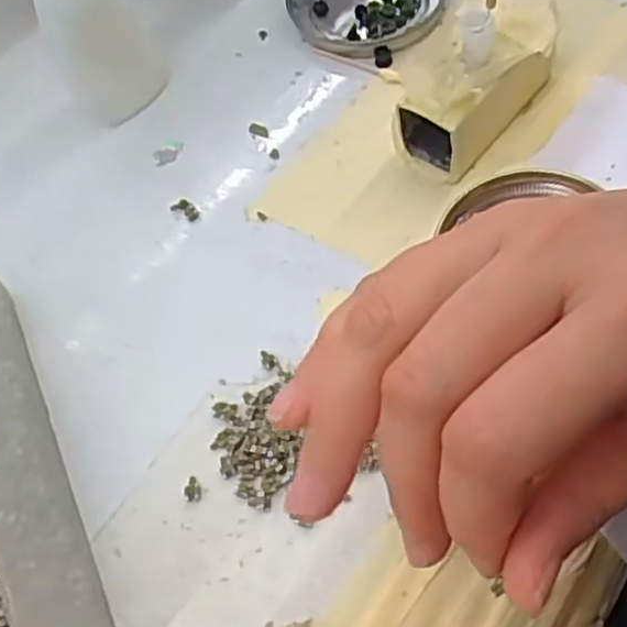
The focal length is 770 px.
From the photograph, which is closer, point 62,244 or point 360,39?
point 62,244

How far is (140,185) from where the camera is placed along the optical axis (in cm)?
36.9

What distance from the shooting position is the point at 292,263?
333 millimetres

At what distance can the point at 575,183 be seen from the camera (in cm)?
31.4

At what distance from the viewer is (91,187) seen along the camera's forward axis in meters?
0.37

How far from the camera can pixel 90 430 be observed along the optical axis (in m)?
0.31

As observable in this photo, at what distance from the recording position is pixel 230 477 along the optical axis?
0.930 feet

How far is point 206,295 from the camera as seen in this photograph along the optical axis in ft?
1.10

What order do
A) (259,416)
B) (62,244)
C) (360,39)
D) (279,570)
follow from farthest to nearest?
1. (360,39)
2. (62,244)
3. (259,416)
4. (279,570)

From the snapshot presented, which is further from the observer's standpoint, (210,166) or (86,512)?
(210,166)

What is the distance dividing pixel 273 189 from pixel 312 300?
6.2 centimetres

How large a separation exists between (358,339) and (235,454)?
5.52 inches

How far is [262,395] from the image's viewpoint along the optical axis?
0.30 meters

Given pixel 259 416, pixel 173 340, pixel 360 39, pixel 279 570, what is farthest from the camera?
pixel 360 39

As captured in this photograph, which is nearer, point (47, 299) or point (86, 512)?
point (86, 512)

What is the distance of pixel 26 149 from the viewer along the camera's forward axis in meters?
0.39

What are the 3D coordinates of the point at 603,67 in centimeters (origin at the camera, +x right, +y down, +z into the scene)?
(13.8, -11.7, 36.3)

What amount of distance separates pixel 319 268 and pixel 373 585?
136mm

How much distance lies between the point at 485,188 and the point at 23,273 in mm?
200

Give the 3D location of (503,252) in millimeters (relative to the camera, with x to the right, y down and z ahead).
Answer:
(39, -13, 158)

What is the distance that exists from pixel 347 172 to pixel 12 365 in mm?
160

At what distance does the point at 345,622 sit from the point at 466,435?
0.13 metres

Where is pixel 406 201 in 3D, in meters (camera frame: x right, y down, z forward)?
(0.042, -0.049, 0.343)
